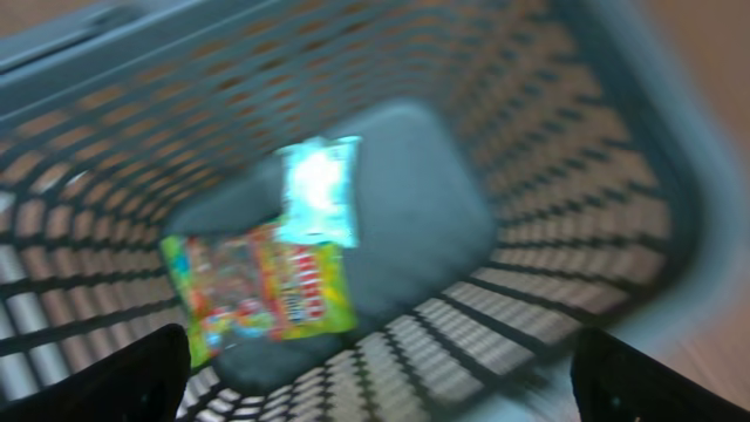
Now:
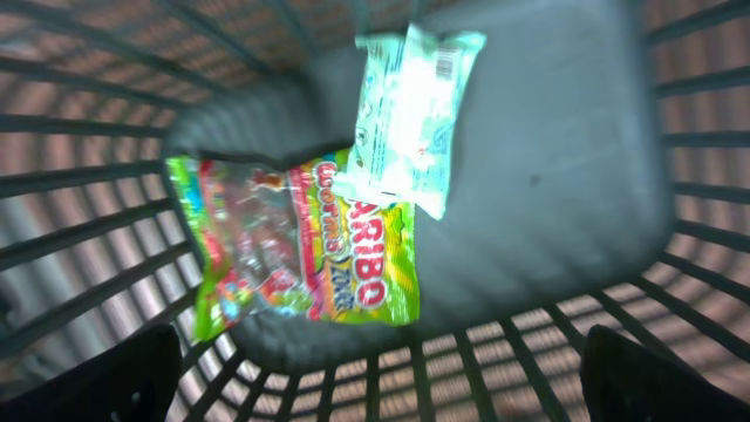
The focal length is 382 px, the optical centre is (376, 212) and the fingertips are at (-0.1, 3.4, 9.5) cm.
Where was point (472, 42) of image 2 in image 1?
[351, 139]
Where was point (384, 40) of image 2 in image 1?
[296, 146]
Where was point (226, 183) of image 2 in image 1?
[206, 246]
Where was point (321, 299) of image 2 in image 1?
[279, 317]
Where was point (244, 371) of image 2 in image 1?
[226, 394]
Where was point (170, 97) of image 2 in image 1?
[166, 197]
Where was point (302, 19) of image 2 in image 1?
[245, 138]
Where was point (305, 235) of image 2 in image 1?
[263, 273]
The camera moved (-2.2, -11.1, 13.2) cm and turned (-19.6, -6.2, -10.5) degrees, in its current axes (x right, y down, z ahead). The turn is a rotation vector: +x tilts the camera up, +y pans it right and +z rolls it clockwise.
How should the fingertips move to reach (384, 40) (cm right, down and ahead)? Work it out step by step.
Match in image 1: (296, 146)
Lens distortion: small
Without the rotation = (296, 146) rotated by (19.6, 6.2, 10.5) degrees = (359, -12)
Shift in y = -12 - 40 = -52 px
Pixels from centre = -12 - 212 = -224 px
Depth = (focal length × move down - pixels from centre × move ahead) / shift = (382 × (-11.1) - (-224) × 13.2) / (-52) = (-4240.2 - (-2956.8)) / (-52) = -1283.4 / (-52) = 24.7 cm
Right of the camera = (x - centre x) × depth / focal length = (384 - 376) × 24.7 / 382 = 0.5 cm
Down from the camera = (y - centre y) × depth / focal length = (40 - 212) × 24.7 / 382 = -11.1 cm
Offset = (right, down, depth) - fingertips = (0.5, -11.1, 24.7) - (-0.1, 3.4, 9.5) = (0.6, -14.5, 15.2) cm
Between the fingers? no
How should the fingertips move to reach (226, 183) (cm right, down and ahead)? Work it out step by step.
Match in image 1: (206, 246)
Lens distortion: small
Without the rotation = (206, 246) rotated by (19.6, 6.2, 10.5) degrees = (256, 87)
Shift in y = 87 - 183 = -96 px
Pixels from centre = 87 - 212 = -125 px
Depth = (focal length × move down - pixels from centre × move ahead) / shift = (382 × (-11.1) - (-125) × 13.2) / (-96) = (-4240.2 - (-1650)) / (-96) = -2590.2 / (-96) = 27.0 cm
Right of the camera = (x - centre x) × depth / focal length = (226 - 376) × 27.0 / 382 = -10.6 cm
Down from the camera = (y - centre y) × depth / focal length = (183 - 212) × 27.0 / 382 = -2.0 cm
Offset = (right, down, depth) - fingertips = (-10.6, -2.0, 27.0) - (-0.1, 3.4, 9.5) = (-10.5, -5.4, 17.5) cm
Between the fingers? no
